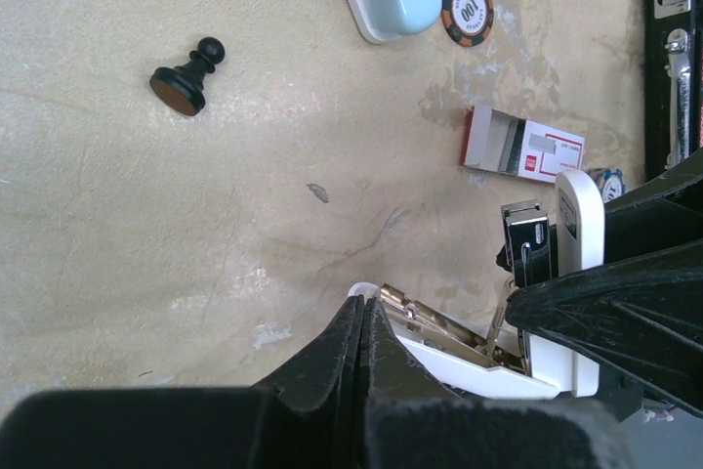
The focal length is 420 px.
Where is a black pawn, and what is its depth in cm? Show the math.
Pixel: (175, 82)
Endpoints: (165, 102), (222, 46)
Span in the image = √((222 - 165)² + (102 - 46)²) = 80 px
Actual span ≈ 3.3 cm
Depth = focal length × actual span / span in the image = 420 × 3.3 / 80 = 17.3 cm
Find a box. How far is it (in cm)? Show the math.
Pixel: (516, 147)
Endpoints: (518, 175), (529, 121)
Span in the image = √((529 - 518)² + (175 - 121)²) = 55 px
Actual span ≈ 3.6 cm
Depth = focal length × actual span / span in the image = 420 × 3.6 / 55 = 27.5 cm
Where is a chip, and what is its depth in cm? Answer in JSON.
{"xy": [471, 21], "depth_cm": 24.8}
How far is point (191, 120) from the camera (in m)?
0.181
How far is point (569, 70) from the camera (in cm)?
30.6
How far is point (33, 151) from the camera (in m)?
0.154
